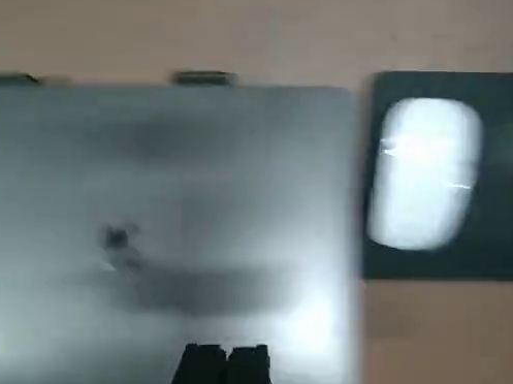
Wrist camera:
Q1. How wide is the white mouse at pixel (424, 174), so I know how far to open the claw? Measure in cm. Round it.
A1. 8cm

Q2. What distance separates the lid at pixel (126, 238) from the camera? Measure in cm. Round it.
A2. 26cm

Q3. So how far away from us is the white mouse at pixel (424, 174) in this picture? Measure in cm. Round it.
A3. 29cm

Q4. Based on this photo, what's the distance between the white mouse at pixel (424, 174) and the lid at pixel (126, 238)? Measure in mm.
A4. 218mm

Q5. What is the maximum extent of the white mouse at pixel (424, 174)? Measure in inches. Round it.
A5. 5in

